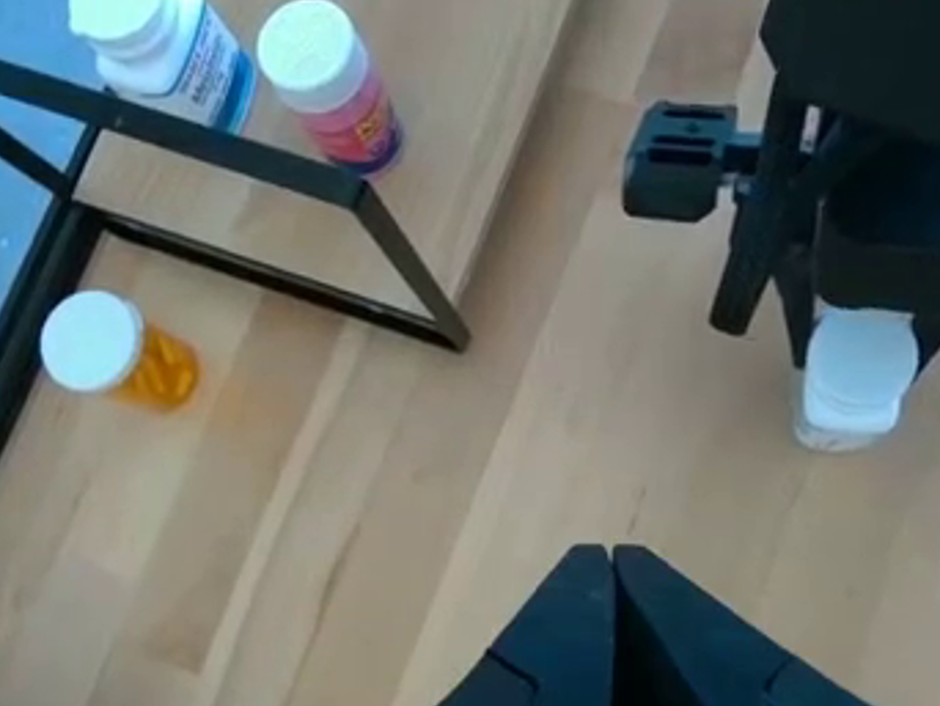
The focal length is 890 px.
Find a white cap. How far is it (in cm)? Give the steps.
Pixel: (89, 342)
Opposite edges: (42, 342), (141, 342)
Apparent span = 141 − 42 = 99 px
Physical span ≈ 4.6 cm
Distance from the camera = focal length × physical span ÷ apparent span = 890 × 4.6 ÷ 99 = 41.4 cm
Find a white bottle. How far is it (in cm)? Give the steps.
Pixel: (858, 377)
Opposite edges: (806, 372), (909, 390)
Apparent span = √((909 − 806)² + (390 − 372)²) = 105 px
Physical span ≈ 3.8 cm
Distance from the camera = focal length × physical span ÷ apparent span = 890 × 3.8 ÷ 105 = 32.2 cm
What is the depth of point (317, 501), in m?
0.435
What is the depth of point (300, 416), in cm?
44.3
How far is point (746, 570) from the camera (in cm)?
40.6
